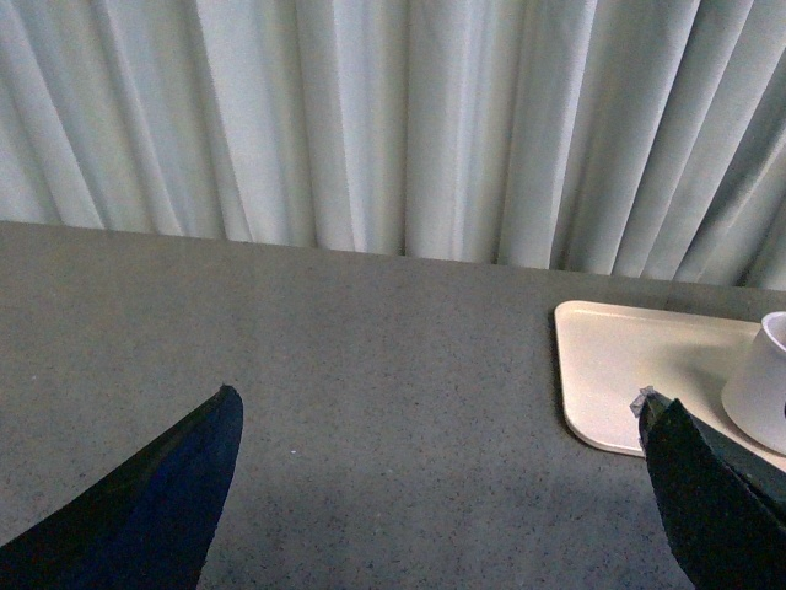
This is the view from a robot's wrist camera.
> The mug sits on which side of the fingers, left or right?
A: left
B: right
B
